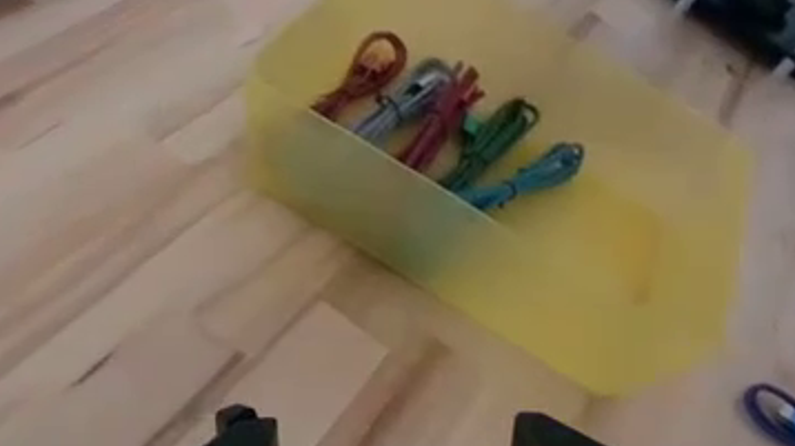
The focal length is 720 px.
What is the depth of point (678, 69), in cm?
60.3
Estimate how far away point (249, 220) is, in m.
0.37
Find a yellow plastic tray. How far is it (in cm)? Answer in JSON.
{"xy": [625, 311], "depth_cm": 31.2}
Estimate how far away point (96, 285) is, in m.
0.32
